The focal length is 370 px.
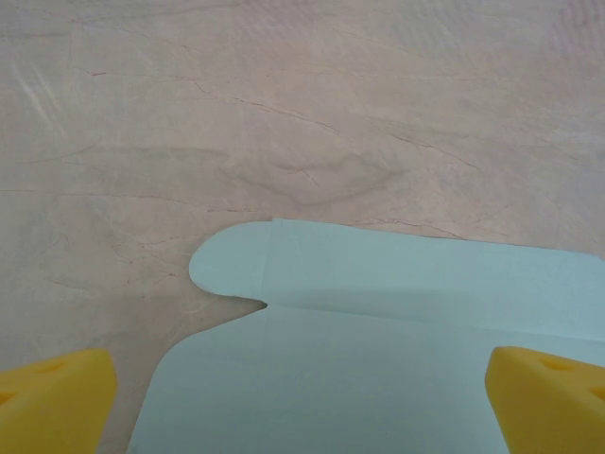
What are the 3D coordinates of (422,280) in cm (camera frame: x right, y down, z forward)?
(5.5, 2.3, 16.3)

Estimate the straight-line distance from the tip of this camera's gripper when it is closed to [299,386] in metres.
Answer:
0.049

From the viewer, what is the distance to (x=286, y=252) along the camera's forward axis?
16.9 centimetres

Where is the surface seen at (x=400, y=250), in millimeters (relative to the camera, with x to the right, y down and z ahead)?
(48, 10, 172)

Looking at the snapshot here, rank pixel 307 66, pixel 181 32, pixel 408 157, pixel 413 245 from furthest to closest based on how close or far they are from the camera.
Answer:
pixel 181 32
pixel 307 66
pixel 408 157
pixel 413 245

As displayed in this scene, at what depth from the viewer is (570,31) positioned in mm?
307

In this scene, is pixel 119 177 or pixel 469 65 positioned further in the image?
pixel 469 65

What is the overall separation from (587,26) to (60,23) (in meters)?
0.430

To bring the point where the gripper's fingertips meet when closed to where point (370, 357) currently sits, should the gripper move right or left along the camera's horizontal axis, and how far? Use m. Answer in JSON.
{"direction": "right", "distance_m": 0.027}

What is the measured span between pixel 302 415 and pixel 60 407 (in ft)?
0.264

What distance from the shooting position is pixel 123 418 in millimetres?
127

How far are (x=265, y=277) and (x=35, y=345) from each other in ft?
0.302

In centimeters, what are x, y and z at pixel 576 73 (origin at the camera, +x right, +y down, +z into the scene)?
(20.4, -11.3, 26.9)

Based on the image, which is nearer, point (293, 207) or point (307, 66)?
point (293, 207)

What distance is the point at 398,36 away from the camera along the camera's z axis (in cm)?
29.1

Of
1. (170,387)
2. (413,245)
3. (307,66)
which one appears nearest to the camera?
(170,387)

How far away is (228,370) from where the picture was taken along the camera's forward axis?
0.138 metres

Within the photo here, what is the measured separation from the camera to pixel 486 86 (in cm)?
25.5

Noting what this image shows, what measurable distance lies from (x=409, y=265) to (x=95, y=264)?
0.140 m

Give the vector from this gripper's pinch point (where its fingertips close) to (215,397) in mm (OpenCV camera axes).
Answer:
(-30, 25, 39)

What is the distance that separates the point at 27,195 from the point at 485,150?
249mm

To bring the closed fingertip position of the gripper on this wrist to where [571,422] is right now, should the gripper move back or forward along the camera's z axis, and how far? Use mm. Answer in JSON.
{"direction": "back", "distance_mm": 26}

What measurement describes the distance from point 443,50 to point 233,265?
9.37 inches

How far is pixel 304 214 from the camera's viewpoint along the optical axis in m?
0.184

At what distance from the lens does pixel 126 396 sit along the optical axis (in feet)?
0.431

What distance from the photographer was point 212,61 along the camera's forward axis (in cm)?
26.1

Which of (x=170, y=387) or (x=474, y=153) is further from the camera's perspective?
(x=474, y=153)
